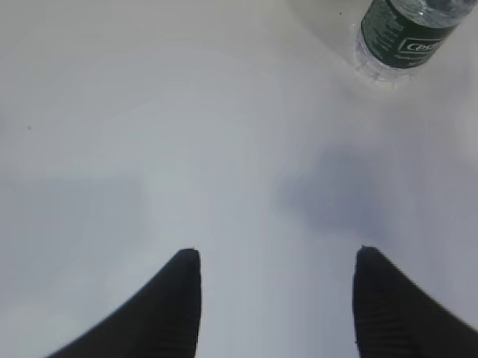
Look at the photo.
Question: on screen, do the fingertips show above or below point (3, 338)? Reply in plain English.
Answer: In the 2D image, the fingertips are above point (3, 338).

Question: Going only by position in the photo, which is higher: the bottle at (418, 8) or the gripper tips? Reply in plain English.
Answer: In the photo, the bottle at (418, 8) appears higher than the gripper tips.

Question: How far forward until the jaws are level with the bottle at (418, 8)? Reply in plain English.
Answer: 18.3 centimetres.

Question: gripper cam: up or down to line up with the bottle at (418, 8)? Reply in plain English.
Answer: It has to go up to point at the bottle at (418, 8).

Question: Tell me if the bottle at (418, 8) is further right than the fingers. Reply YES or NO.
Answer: YES

